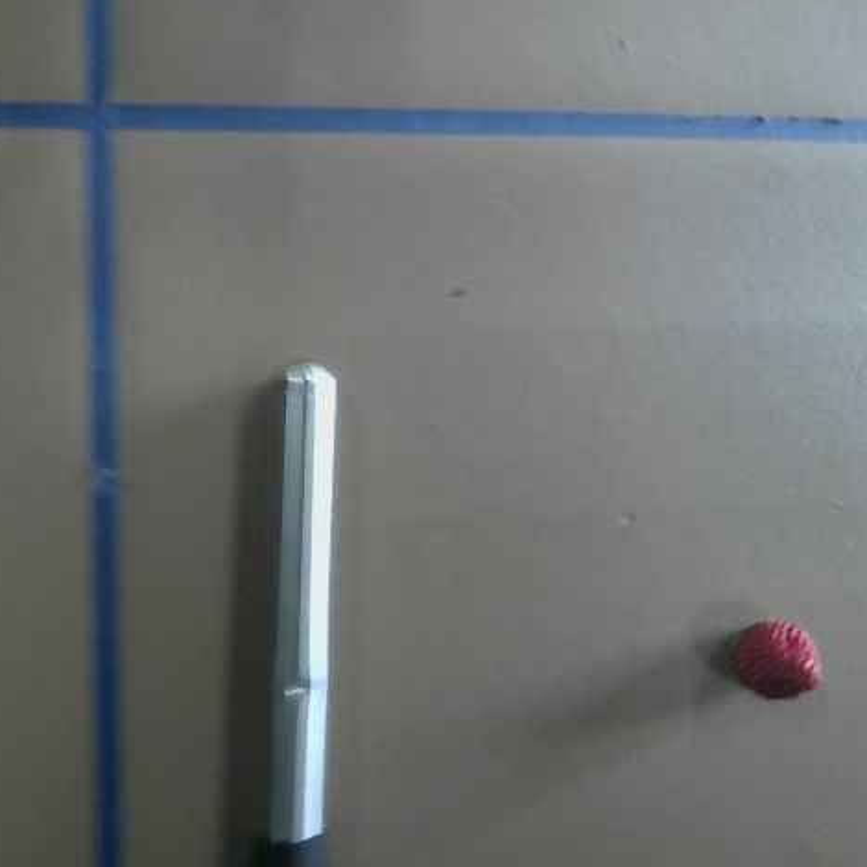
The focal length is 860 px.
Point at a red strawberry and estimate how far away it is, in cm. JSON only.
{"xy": [777, 661], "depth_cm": 34.7}
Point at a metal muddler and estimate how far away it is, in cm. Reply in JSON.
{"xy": [303, 607], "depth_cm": 31.5}
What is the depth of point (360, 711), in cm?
33.6
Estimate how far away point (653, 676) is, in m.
0.35
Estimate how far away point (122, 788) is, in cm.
32.4
